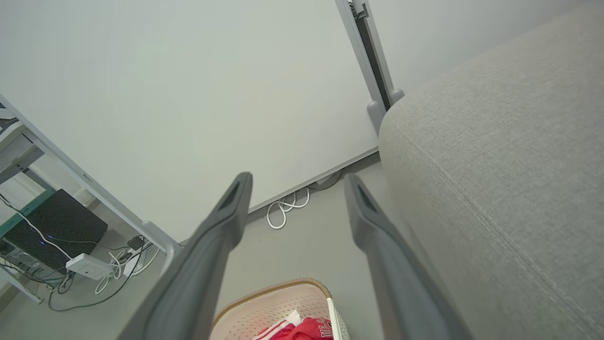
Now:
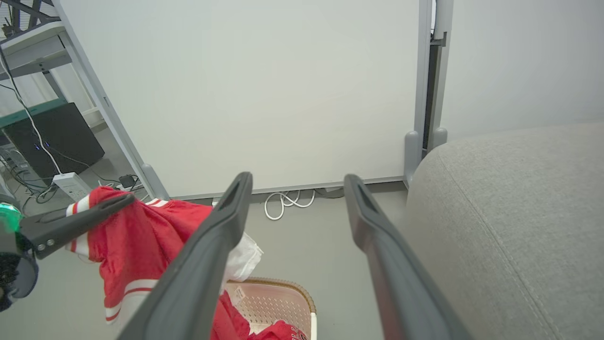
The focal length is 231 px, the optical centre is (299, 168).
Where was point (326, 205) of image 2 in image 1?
[321, 199]
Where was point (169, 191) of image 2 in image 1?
[175, 238]
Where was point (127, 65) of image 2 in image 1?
[93, 138]
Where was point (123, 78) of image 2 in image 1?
[94, 151]
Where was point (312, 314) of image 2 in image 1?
[328, 299]
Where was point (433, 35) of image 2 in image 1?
[353, 9]
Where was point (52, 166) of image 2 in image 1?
[61, 255]
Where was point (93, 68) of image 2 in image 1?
[64, 152]
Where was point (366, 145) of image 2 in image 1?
[335, 130]
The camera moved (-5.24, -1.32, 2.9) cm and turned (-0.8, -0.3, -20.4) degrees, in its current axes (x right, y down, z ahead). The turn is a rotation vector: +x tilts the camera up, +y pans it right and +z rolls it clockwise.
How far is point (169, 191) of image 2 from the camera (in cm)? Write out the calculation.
In image 1: (175, 238)
Lens distortion: small
Corrected for the turn = (175, 238) rotated by (0.8, 0.3, 20.4) degrees = (161, 187)
Disparity in x = 161 - 169 = -8 px, too small to triangulate
Depth: about 93.2 cm
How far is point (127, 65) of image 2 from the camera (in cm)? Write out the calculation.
In image 1: (93, 138)
Lens distortion: too large to triangulate
Depth: about 67.9 cm
